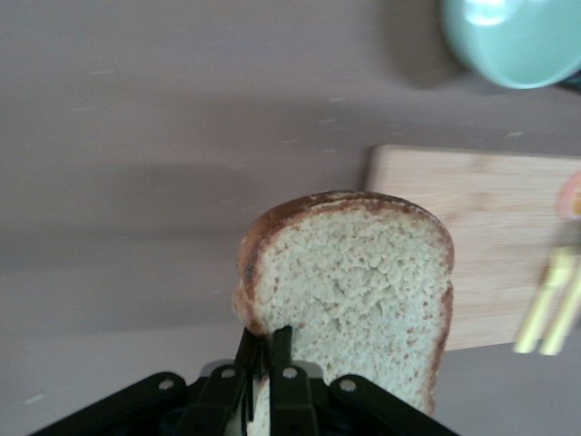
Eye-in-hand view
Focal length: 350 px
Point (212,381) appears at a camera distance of one hundred thirteen millimetres.
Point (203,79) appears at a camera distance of two hundred thirty-nine millimetres.
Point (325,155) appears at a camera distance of two hundred eighty-four millimetres.
